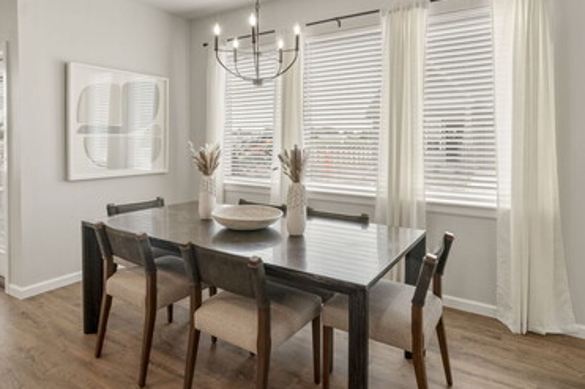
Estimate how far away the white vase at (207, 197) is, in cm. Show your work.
Opposite edges: (206, 175), (206, 220)
Actual span ≈ 31.3 cm
Span in pixels = 220 − 175 = 45 px
Focal length ≈ 390 px
Depth = focal length × actual span ÷ span in pixels = 390 × 31.3 ÷ 45 = 271.3 cm
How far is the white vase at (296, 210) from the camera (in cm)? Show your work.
Opposite edges: (297, 182), (295, 237)
Actual span ≈ 32.4 cm
Span in pixels = √((297 − 295)² + (237 − 182)²) = 55 px
Depth = focal length × actual span ÷ span in pixels = 390 × 32.4 ÷ 55 = 229.7 cm
